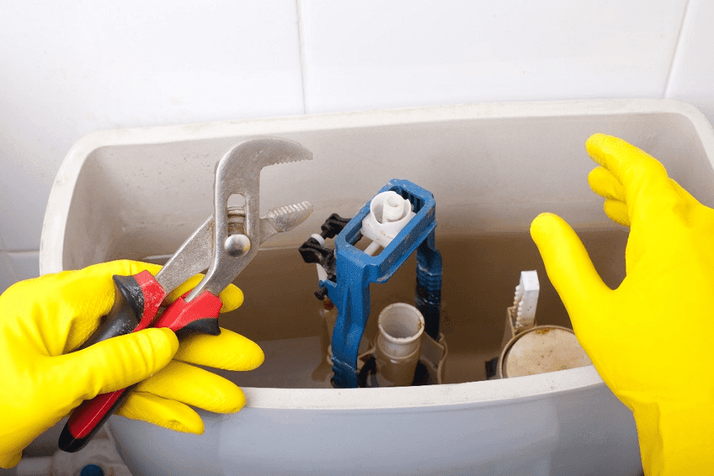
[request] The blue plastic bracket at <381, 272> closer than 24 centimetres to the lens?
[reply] No.
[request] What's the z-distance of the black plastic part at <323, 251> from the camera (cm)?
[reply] About 53.3 centimetres.
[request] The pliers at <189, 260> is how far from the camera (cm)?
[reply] About 45.6 centimetres.
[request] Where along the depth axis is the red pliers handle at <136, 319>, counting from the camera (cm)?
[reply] About 44.4 centimetres.
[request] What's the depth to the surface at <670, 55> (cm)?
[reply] About 57.7 centimetres.
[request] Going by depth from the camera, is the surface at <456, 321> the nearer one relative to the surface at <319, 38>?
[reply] No.
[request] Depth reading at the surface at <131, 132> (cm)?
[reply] About 58.2 centimetres.
